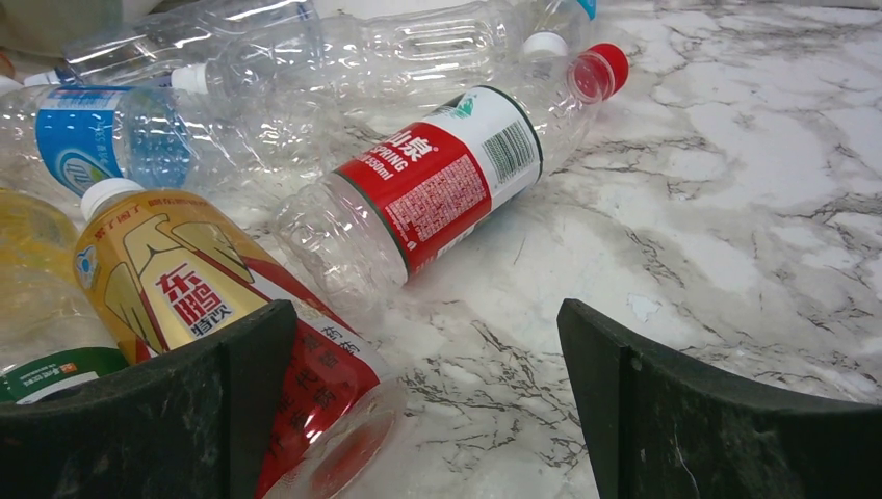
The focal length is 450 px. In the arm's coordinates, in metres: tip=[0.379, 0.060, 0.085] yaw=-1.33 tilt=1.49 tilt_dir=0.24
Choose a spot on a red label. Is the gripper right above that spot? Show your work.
Red label: at (417, 177)
Where the gripper would land: (432, 383)
Error right in the image ≈ -0.005 m
Error up in the image ≈ 0.069 m
Image right, in the arm's axes = (cos(yaw), sin(yaw)) = (cos(-1.33), sin(-1.33)) = (0.238, -0.971)
Image up, in the arm's axes = (-sin(yaw), cos(yaw)) = (0.971, 0.238)
Move = error right * image right + error up * image up = -0.005 * (0.238, -0.971) + 0.069 * (0.971, 0.238) = (0.066, 0.021) m
New position = tip + move = (0.379, 0.060) + (0.066, 0.021) = (0.445, 0.081) m
Distance to move = sqrt(0.066^2 + 0.021^2) = 0.069 m
Lined up (within 0.02 m)? 0.069 >= 0.02, so no
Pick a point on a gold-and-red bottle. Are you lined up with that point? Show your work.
Gold-and-red bottle: at (176, 272)
Where the gripper would land: (432, 383)
Error right in the image ≈ -0.093 m
Error up in the image ≈ 0.020 m
Image right, in the arm's axes = (cos(yaw), sin(yaw)) = (cos(-1.33), sin(-1.33)) = (0.238, -0.971)
Image up, in the arm's axes = (-sin(yaw), cos(yaw)) = (0.971, 0.238)
Move = error right * image right + error up * image up = -0.093 * (0.238, -0.971) + 0.020 * (0.971, 0.238) = (-0.003, 0.095) m
New position = tip + move = (0.379, 0.060) + (-0.003, 0.095) = (0.376, 0.155) m
Distance to move = sqrt((-0.003)^2 + 0.095^2) = 0.095 m
Lined up (within 0.02 m)? 0.095 >= 0.02, so no
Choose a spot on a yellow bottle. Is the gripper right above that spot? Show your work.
Yellow bottle: at (59, 352)
Where the gripper would land: (432, 383)
Error right in the image ≈ -0.132 m
Error up in the image ≈ -0.007 m (measured parallel to the ground, though from here the point appears above the landing spot)
Image right, in the arm's axes = (cos(yaw), sin(yaw)) = (cos(-1.33), sin(-1.33)) = (0.238, -0.971)
Image up, in the arm's axes = (-sin(yaw), cos(yaw)) = (0.971, 0.238)
Move = error right * image right + error up * image up = -0.132 * (0.238, -0.971) + (-0.007) * (0.971, 0.238) = (-0.038, 0.127) m
New position = tip + move = (0.379, 0.060) + (-0.038, 0.127) = (0.341, 0.187) m
Distance to move = sqrt((-0.038)^2 + 0.127^2) = 0.133 m
Lined up (within 0.02 m)? 0.133 >= 0.02, so no
